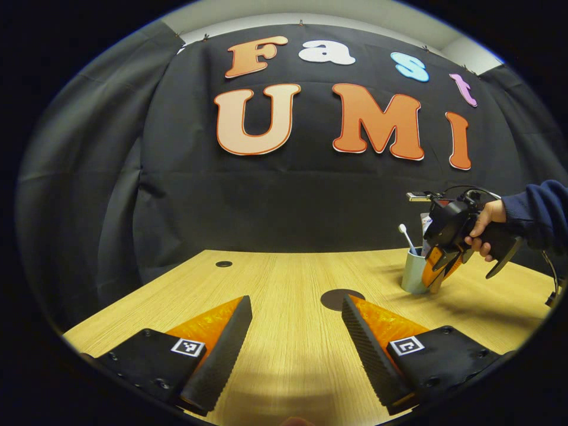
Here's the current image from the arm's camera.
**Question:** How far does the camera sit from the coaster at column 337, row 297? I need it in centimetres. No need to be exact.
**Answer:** Roughly 38 centimetres from the viewpoint.

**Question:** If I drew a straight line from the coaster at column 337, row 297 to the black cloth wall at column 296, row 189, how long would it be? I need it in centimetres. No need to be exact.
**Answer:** ~43 centimetres

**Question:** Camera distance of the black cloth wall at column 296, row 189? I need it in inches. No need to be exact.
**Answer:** Somewhere near 26 inches.

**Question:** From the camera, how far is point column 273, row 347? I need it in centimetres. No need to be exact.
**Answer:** Estimated at 22 centimetres.

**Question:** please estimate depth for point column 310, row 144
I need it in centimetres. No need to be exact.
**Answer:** It's about 62 centimetres away.

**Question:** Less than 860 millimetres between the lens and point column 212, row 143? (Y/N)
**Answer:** Y

